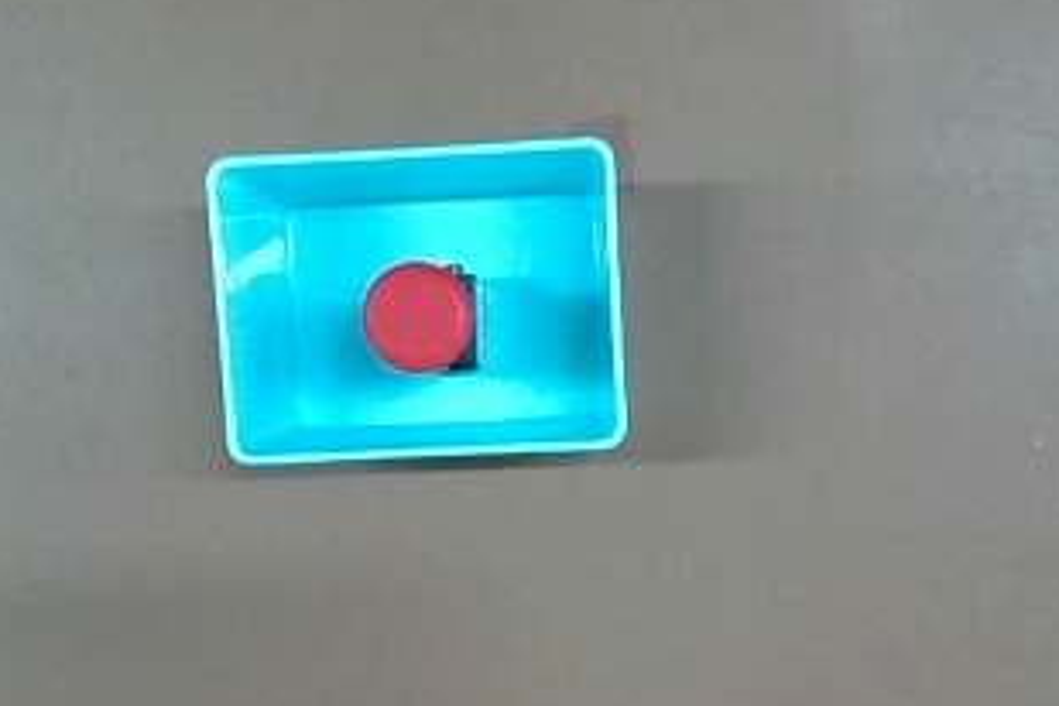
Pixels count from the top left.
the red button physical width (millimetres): 37
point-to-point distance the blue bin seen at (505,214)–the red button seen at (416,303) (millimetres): 91
